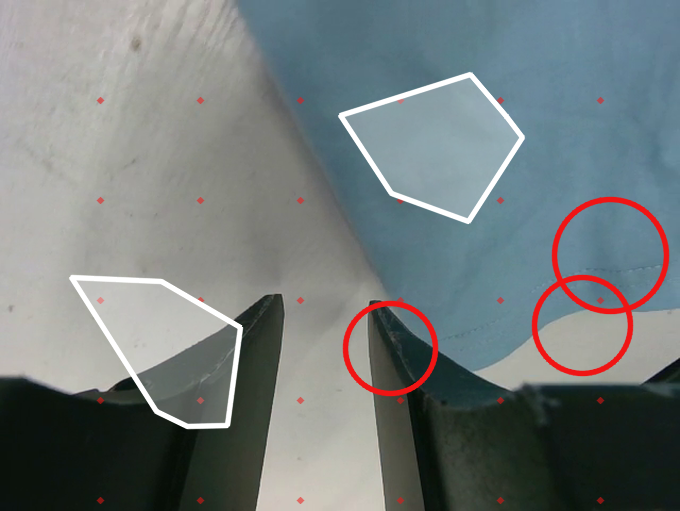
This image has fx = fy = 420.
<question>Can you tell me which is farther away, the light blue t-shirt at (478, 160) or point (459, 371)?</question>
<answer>The light blue t-shirt at (478, 160)</answer>
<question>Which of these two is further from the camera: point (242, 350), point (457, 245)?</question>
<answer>Point (457, 245)</answer>
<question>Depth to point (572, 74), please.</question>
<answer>128 mm</answer>
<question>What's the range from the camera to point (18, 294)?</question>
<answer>153 mm</answer>
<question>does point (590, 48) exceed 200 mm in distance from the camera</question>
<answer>No</answer>
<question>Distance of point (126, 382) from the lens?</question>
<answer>75 mm</answer>
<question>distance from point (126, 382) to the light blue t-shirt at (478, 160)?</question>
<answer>123 mm</answer>
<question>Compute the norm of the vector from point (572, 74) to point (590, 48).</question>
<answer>8 mm</answer>
